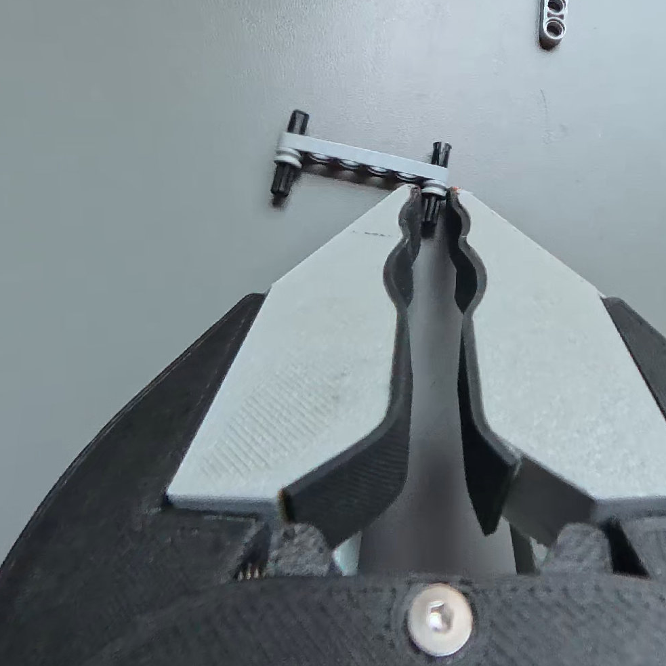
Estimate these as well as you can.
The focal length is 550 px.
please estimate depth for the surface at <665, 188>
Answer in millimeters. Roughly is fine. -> From the lens, the surface at <665, 188> is about 143mm away.
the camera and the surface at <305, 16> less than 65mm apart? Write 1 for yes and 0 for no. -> 0
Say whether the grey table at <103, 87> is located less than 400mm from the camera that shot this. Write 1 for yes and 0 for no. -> 1
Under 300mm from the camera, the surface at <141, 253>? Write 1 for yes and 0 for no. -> 1
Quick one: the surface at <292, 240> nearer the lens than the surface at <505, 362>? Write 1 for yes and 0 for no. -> 0
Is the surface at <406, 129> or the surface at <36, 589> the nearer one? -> Of the surface at <406, 129> and the surface at <36, 589>, the camera is closer to the surface at <36, 589>.
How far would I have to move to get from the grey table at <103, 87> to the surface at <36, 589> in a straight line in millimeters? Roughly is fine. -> The distance of the grey table at <103, 87> from the surface at <36, 589> is about 130mm.
